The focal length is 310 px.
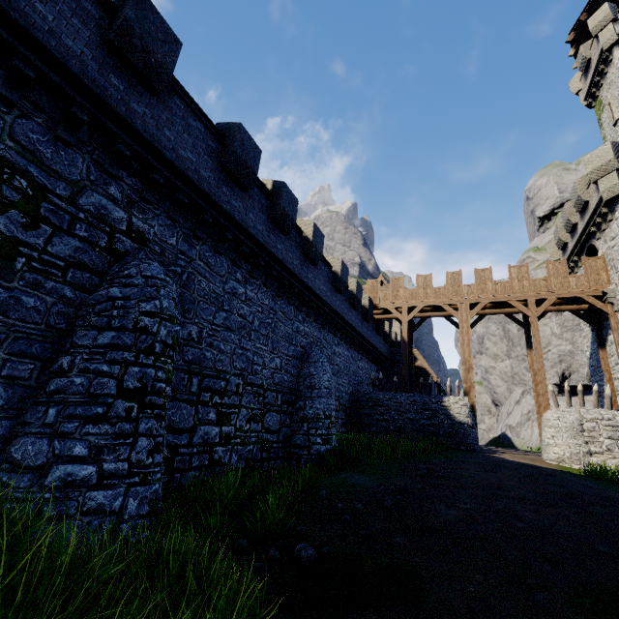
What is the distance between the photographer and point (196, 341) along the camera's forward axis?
9.65 meters

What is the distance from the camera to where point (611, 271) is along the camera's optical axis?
18.4m

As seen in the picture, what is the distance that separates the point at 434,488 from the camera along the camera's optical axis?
1012 cm

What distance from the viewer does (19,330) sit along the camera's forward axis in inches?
229

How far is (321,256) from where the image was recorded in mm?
16359

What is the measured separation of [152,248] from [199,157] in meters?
3.34

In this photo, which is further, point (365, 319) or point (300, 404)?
point (365, 319)

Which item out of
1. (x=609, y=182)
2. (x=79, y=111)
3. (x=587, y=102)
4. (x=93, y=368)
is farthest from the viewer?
(x=587, y=102)

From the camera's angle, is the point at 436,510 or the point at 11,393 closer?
the point at 11,393

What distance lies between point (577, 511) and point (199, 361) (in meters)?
11.8

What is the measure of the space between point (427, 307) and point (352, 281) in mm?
7040

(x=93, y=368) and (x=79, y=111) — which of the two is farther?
(x=79, y=111)

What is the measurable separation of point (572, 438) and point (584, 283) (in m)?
9.38

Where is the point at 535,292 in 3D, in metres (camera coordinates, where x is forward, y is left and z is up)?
(20.22, -14.75, 1.11)

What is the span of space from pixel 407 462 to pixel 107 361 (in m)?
12.4

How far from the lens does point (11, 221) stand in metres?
5.80

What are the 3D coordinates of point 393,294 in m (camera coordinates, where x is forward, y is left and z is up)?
(24.42, -6.60, 1.18)

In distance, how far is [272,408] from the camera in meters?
13.1

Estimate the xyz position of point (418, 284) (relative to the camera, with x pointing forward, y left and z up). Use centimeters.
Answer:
(2380, -837, 190)

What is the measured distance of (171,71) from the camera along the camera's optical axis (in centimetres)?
812

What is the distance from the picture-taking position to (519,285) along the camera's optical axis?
2075 centimetres

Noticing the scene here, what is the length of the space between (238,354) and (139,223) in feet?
17.7

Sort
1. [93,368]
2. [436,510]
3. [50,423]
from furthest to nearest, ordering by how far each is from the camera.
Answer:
[436,510] > [93,368] > [50,423]
